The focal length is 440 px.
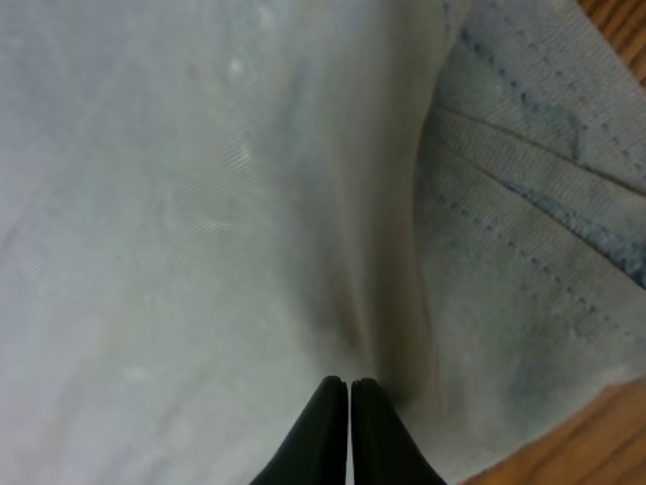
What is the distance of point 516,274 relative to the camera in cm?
9.3

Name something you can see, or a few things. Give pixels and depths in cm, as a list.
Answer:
- cloth (124,202): 11.5 cm
- stitched hem (567,202): 8.6 cm

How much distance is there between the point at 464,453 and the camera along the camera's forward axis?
0.393 feet

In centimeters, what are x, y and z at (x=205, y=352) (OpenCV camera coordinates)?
(-3.5, 3.3, 13.2)

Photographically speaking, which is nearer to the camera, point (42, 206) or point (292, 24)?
point (292, 24)

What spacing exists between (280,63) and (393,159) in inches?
1.20

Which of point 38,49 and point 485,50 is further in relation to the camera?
point 38,49

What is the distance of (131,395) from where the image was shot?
0.15 m

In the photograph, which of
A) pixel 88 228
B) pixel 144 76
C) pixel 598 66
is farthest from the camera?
pixel 88 228

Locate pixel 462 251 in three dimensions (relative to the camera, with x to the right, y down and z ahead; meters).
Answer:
(0.031, 0.002, 0.095)

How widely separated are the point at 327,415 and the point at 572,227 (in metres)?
0.06

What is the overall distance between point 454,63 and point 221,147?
54mm

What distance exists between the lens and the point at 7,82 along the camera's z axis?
107 millimetres

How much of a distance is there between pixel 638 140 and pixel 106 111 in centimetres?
11.3

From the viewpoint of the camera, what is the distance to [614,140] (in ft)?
0.26

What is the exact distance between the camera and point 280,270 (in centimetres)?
11.2

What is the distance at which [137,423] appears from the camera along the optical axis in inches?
6.15

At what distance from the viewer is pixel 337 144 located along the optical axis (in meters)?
0.09
